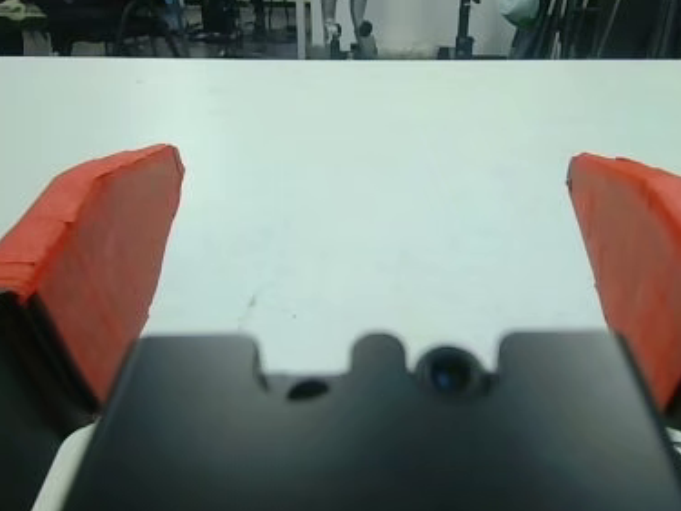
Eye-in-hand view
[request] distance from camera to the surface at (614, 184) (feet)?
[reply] 0.3 feet
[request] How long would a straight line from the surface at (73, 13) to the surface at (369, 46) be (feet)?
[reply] 4.4 feet
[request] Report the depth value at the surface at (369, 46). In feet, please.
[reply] 8.8 feet
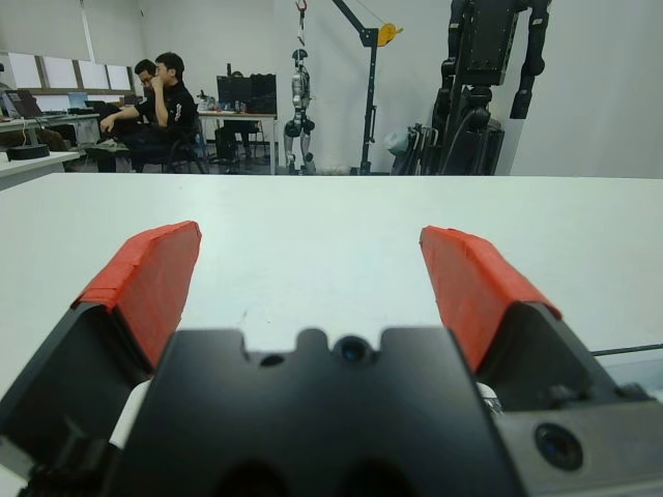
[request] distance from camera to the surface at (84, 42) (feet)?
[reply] 12.4 feet
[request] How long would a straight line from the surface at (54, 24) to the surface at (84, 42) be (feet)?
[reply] 1.2 feet
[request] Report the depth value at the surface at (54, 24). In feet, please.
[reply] 11.4 feet
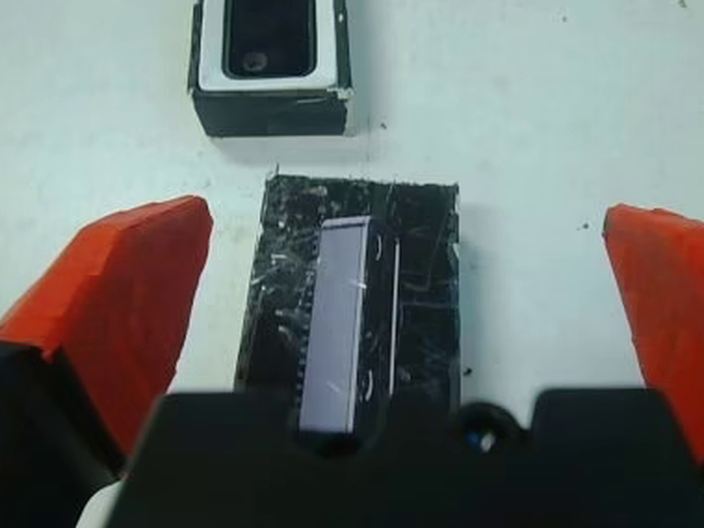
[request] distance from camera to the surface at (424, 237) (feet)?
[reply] 0.5 feet
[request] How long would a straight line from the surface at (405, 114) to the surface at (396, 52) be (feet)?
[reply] 0.1 feet
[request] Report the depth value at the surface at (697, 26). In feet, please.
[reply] 0.7 feet
